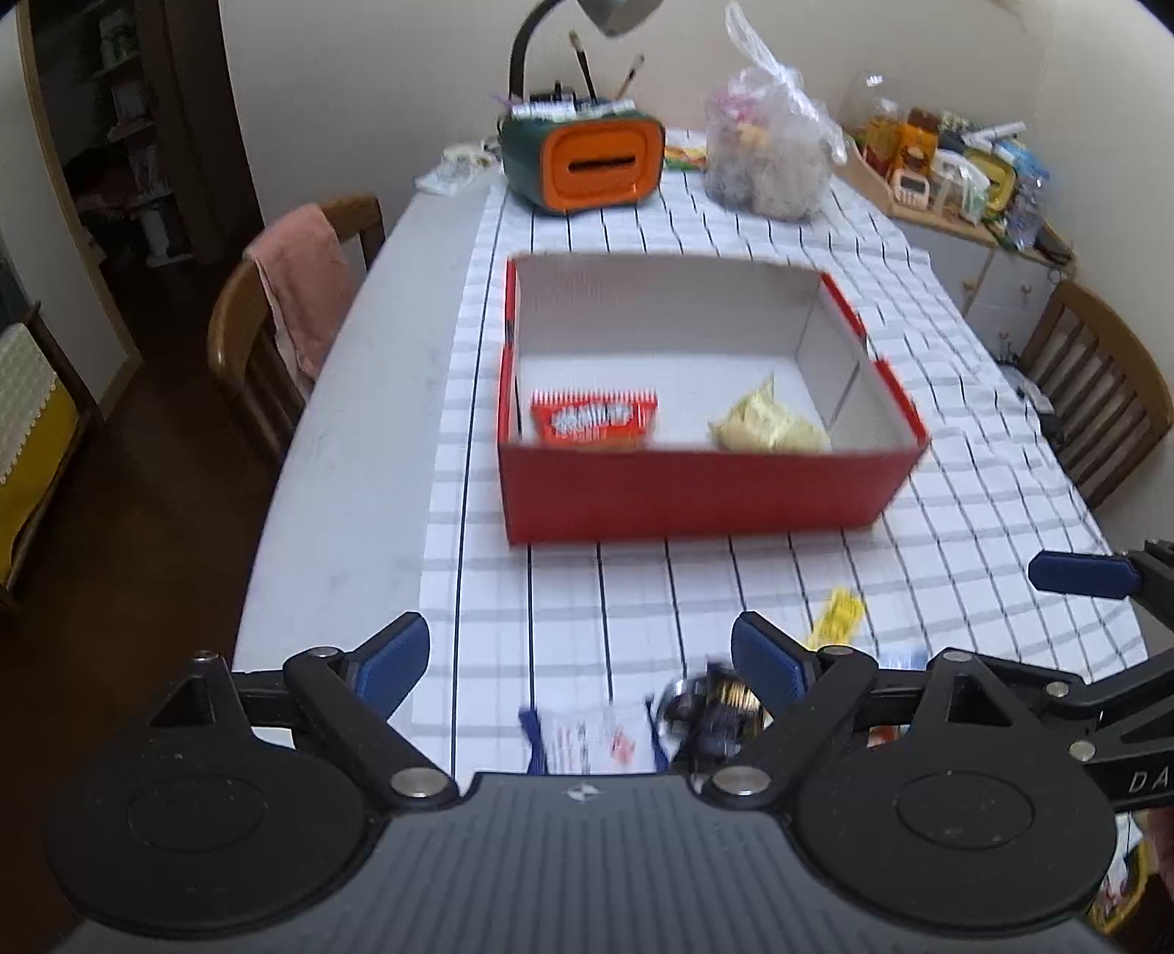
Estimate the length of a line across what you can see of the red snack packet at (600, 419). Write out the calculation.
Physical span ≈ 9.3 cm
Edge pixels: (532, 419), (654, 419)
Apparent span = 654 - 532 = 122 px
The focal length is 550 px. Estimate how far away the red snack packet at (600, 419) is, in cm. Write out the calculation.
Distance from the camera = focal length * physical span / apparent span = 550 * 9.3 / 122 = 41.9 cm
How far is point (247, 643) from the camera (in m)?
0.32
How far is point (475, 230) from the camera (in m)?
0.67
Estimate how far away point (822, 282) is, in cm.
43.5
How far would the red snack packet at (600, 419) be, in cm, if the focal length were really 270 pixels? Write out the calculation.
Distance from the camera = focal length * physical span / apparent span = 270 * 9.3 / 122 = 20.6 cm
